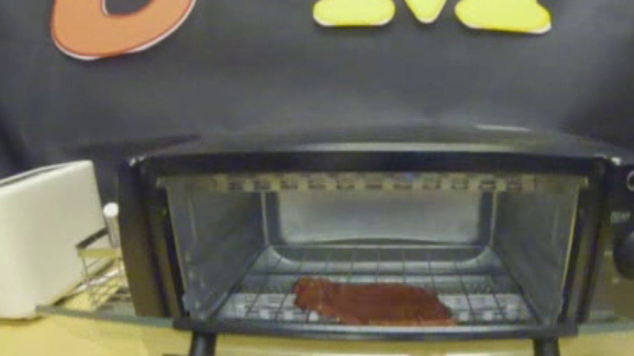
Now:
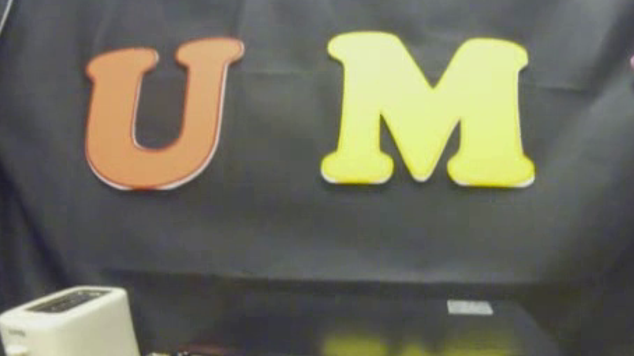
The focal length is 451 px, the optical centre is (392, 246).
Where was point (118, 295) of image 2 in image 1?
[82, 168]
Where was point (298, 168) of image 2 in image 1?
[286, 16]
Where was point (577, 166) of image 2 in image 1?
[595, 18]
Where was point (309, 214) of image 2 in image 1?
[300, 62]
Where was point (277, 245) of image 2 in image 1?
[263, 98]
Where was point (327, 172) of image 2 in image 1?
[320, 15]
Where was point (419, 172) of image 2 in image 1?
[424, 14]
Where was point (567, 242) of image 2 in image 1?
[589, 96]
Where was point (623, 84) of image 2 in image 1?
out of view
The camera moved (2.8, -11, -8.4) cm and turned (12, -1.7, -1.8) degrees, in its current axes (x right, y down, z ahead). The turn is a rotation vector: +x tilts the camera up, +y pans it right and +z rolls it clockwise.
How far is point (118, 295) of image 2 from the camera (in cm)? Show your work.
Same point in image 1: (82, 168)
Lens distortion: too large to triangulate
Depth ≈ 57.3 cm
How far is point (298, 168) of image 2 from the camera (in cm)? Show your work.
Same point in image 1: (286, 16)
Lens distortion: too large to triangulate
Depth ≈ 69.2 cm
